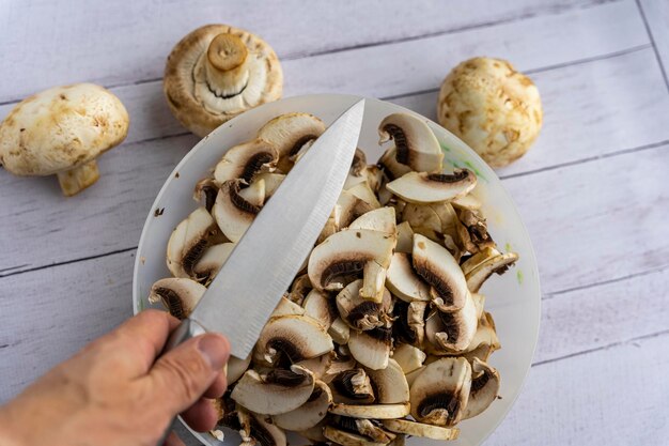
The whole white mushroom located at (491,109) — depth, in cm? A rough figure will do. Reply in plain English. The whole white mushroom located at (491,109) appears at a camera distance of 63 centimeters.
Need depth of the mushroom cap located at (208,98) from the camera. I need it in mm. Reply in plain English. Looking through the camera, the mushroom cap located at (208,98) is about 625 millimeters away.
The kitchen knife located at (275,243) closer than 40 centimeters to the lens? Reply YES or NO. NO
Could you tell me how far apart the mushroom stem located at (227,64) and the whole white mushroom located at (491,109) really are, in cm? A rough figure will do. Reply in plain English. The distance from the mushroom stem located at (227,64) to the whole white mushroom located at (491,109) is 16 centimeters.
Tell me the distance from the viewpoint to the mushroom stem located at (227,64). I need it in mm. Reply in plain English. The camera is separated from the mushroom stem located at (227,64) by 604 millimeters.
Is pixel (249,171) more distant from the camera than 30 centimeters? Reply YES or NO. YES
